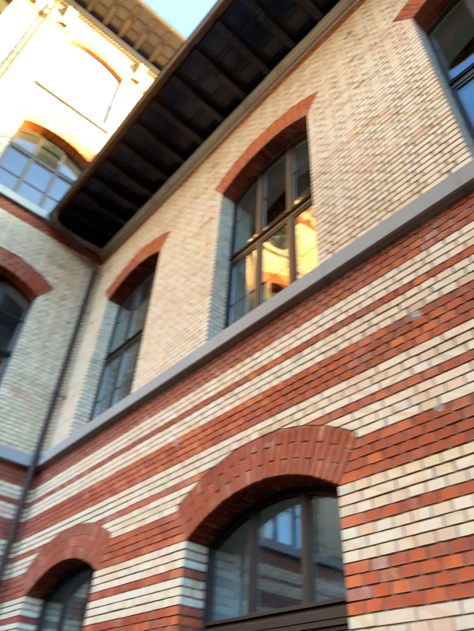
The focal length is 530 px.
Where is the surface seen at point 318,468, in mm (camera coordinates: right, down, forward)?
(580, 1121, 3709)

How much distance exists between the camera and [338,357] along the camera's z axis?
4109mm

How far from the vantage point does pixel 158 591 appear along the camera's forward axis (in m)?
4.36

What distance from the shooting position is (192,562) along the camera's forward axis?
4523mm

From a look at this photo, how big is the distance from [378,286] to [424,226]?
1.86 ft

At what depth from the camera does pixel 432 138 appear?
4453mm

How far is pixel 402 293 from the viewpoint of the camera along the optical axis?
390 centimetres

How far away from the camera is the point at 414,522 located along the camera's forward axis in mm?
2967

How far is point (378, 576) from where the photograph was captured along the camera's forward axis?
2984 millimetres

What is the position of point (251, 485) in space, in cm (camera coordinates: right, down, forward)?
(13, 142, 423)

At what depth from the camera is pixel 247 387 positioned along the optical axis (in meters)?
4.82

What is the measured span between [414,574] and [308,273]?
271 cm

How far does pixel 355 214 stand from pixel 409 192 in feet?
1.81

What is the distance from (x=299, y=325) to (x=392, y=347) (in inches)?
44.0

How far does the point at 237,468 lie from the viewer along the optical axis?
14.3ft

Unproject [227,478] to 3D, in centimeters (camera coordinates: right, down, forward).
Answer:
(-7, 142, 443)
